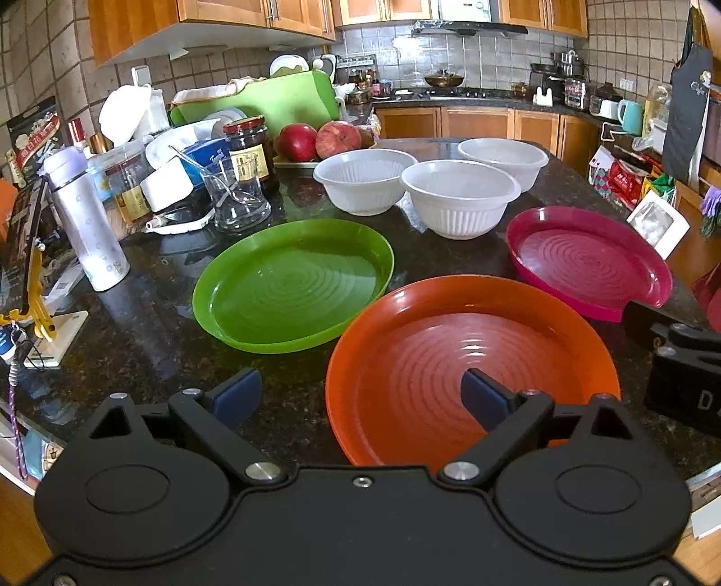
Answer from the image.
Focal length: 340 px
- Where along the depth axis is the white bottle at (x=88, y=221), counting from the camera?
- approximately 29.7 cm
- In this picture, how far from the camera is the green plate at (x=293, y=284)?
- approximately 30.3 cm
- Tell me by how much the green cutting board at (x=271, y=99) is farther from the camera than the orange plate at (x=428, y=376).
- approximately 41.9 cm
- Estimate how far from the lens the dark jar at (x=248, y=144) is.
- approximately 42.6 cm
